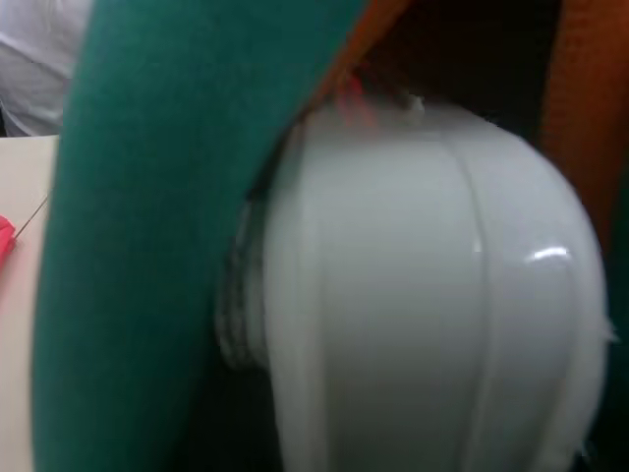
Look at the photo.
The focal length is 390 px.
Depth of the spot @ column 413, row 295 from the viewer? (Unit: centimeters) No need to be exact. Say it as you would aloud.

five centimetres

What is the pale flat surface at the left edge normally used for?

Putting things on

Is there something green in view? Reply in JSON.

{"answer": "yes"}

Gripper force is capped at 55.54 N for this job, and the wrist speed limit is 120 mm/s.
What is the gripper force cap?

The gripper force is capped at 55.54 N.

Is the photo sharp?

No, it is blurry, especially around the large objects up close.

